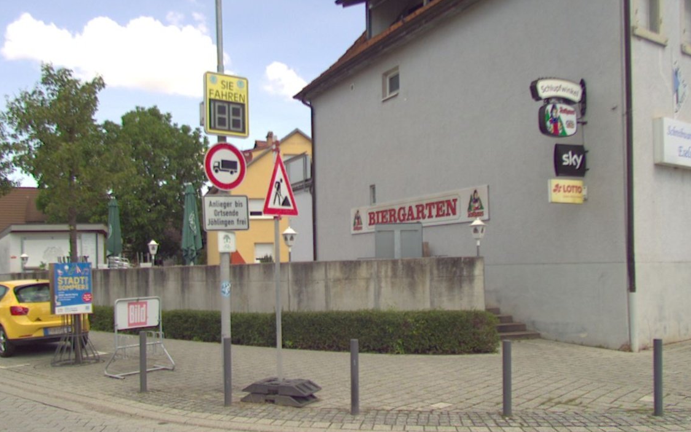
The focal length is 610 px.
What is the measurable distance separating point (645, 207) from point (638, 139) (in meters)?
1.16

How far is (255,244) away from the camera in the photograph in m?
38.2

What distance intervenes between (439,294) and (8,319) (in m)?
8.03

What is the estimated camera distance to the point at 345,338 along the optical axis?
36.4 feet

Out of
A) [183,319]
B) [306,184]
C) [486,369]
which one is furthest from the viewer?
[306,184]

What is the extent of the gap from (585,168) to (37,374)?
33.2 ft

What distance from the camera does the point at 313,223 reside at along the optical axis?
2111cm

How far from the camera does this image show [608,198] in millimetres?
11289

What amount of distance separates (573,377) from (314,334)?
4.66 metres

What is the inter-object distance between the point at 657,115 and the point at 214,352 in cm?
916

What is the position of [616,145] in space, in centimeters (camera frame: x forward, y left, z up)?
(1119, -465, 116)

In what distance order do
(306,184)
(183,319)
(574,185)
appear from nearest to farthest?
(574,185)
(183,319)
(306,184)

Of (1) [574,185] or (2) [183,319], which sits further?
(2) [183,319]

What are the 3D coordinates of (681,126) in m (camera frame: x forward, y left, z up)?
(11.97, -6.11, 1.55)

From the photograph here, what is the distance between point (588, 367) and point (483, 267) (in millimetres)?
2891

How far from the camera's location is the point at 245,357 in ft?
34.5

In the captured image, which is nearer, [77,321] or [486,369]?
[486,369]

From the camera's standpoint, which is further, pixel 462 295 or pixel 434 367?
pixel 462 295

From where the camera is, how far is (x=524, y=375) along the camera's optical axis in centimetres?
859

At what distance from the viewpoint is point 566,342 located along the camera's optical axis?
1189cm

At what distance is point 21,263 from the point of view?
78.5 feet

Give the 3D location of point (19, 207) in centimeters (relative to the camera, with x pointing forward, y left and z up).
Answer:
(5649, 3125, 88)

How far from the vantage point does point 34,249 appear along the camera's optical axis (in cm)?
2406
